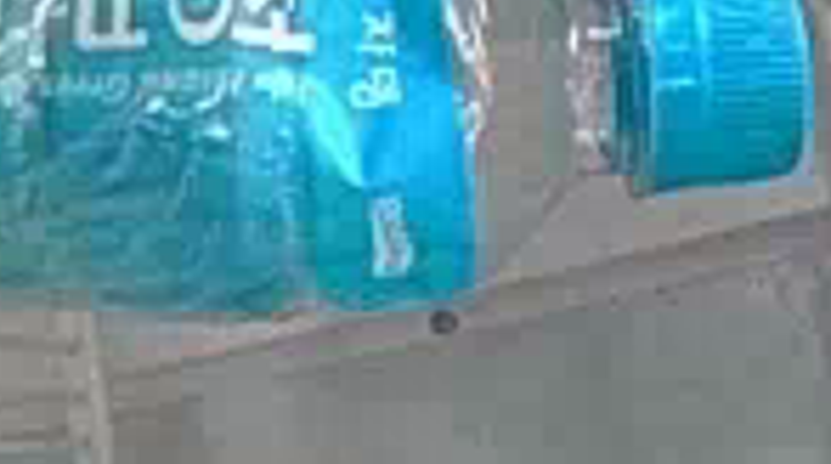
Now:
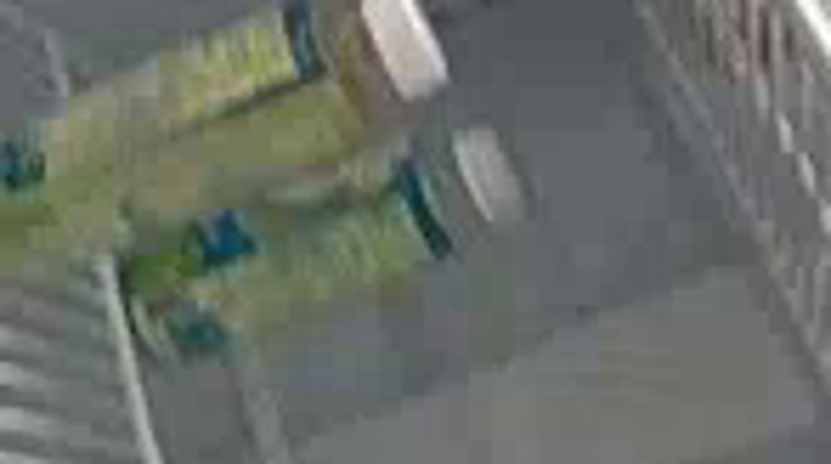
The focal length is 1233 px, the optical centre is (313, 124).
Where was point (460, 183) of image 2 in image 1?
out of view
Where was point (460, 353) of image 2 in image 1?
hidden
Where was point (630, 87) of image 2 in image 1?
out of view
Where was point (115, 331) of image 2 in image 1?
out of view
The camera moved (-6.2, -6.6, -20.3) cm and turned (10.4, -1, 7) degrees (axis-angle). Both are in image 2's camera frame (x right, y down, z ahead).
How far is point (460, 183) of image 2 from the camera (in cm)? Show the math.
Match in image 1: out of view, so can't triangulate
Depth ≈ 52.1 cm
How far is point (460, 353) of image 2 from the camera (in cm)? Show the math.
Match in image 1: hidden, so can't triangulate
Depth ≈ 67.3 cm
